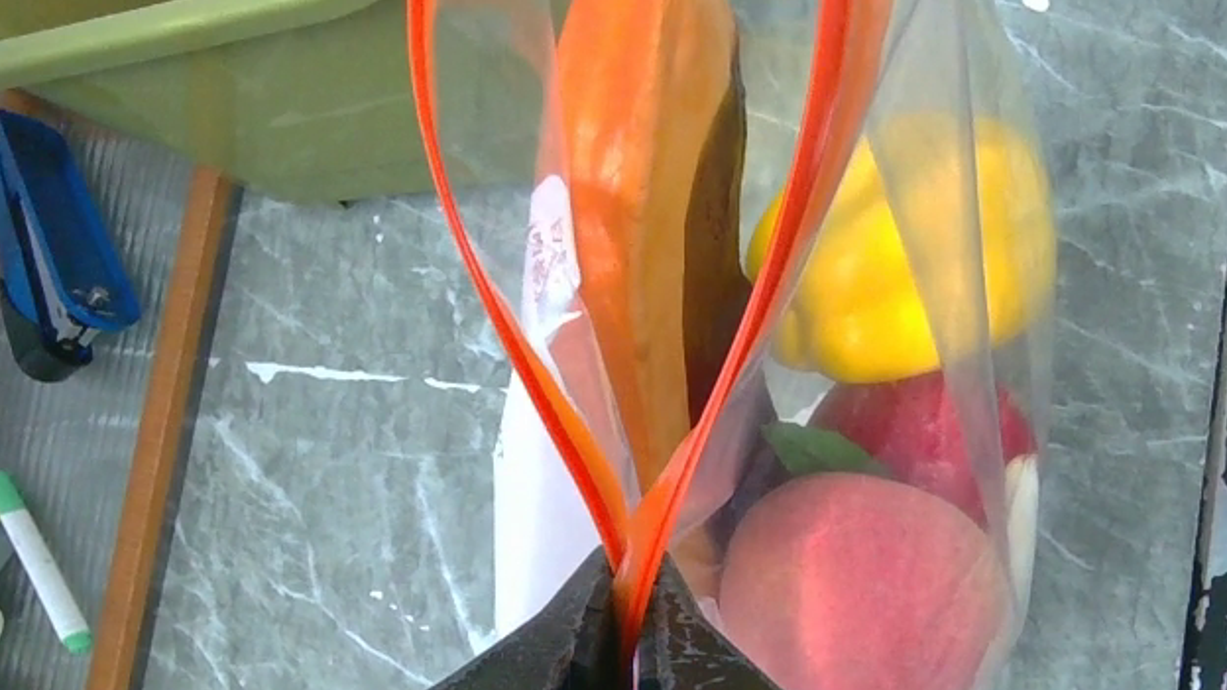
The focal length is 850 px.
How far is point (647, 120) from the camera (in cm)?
14.5
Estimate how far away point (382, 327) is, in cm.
40.9
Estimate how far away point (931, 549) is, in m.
0.206
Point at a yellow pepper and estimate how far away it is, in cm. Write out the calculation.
Pixel: (856, 337)
Opposite edges: (916, 116), (916, 372)
Apparent size = 372 - 116 = 256 px
True size ~ 6.5 cm
Depth = focal length * true size / apparent size = 850 * 6.5 / 256 = 21.6 cm
